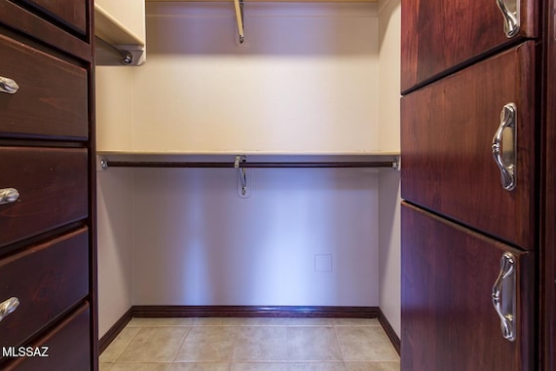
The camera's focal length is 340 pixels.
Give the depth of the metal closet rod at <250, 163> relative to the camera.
6.3ft

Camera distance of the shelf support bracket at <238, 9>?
6.1ft

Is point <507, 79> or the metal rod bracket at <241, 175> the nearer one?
point <507, 79>

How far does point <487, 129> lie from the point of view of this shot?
2.9ft

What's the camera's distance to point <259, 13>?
6.9ft

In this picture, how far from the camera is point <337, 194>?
7.1ft

